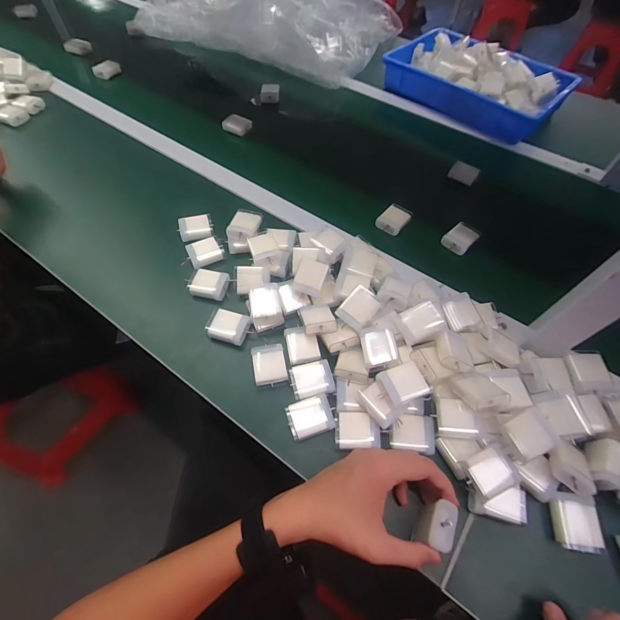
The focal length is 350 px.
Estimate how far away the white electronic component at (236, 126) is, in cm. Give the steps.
Endpoints: (223, 120), (250, 130)
True size: about 5.9 cm
Size in the image = sqrt((250 - 223)^2 + (130 - 120)^2) = 29 px
Distance from the camera = focal length * true size / size in the image = 350 * 5.9 / 29 = 71.2 cm
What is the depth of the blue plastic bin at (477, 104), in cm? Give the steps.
Endpoints: (385, 53), (554, 113)
True size: about 40.2 cm
Size in the image = sqrt((554 - 385)^2 + (113 - 53)^2) = 179 px
Distance from the camera = focal length * true size / size in the image = 350 * 40.2 / 179 = 78.6 cm
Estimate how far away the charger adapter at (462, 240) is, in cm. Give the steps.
Endpoints: (470, 227), (449, 250)
True size: about 5.0 cm
Size in the image = sqrt((470 - 449)^2 + (250 - 227)^2) = 31 px
Distance from the camera = focal length * true size / size in the image = 350 * 5.0 / 31 = 56.5 cm
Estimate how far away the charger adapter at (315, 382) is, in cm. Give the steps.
Endpoints: (291, 384), (332, 375)
True size: about 5.1 cm
Size in the image = sqrt((332 - 291)^2 + (384 - 375)^2) = 42 px
Distance from the camera = focal length * true size / size in the image = 350 * 5.1 / 42 = 42.5 cm
